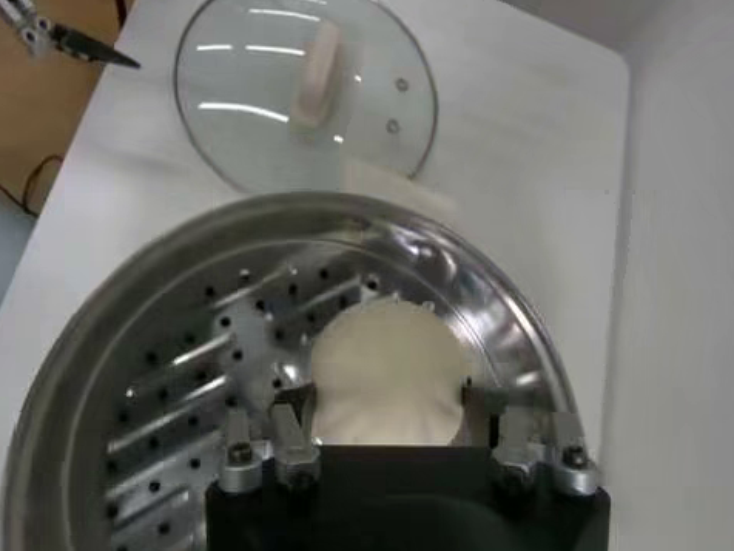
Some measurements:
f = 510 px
[request] Which has the larger depth value, the spot at pixel (501, 329) or the spot at pixel (264, 190)?
a) the spot at pixel (264, 190)
b) the spot at pixel (501, 329)
[reply] a)
[request] The spot at pixel (602, 280) or the spot at pixel (466, 511): which one is nearer the camera?
a) the spot at pixel (466, 511)
b) the spot at pixel (602, 280)
[reply] a)
[request] Let me know how far beyond the spot at pixel (390, 496) the spot at pixel (498, 227) sits along the viewing direction.
a) 23.5 centimetres
b) 83.7 centimetres
c) 12.4 centimetres
d) 44.3 centimetres
[reply] d)
[request] What's the range from the camera to the spot at pixel (272, 238)?
a) 33.5 centimetres
b) 23.6 centimetres
[reply] a)
[request] From the spot at pixel (501, 329), how far is the spot at pixel (272, 238)?
a) 15.9 centimetres
b) 30.0 centimetres
[reply] a)
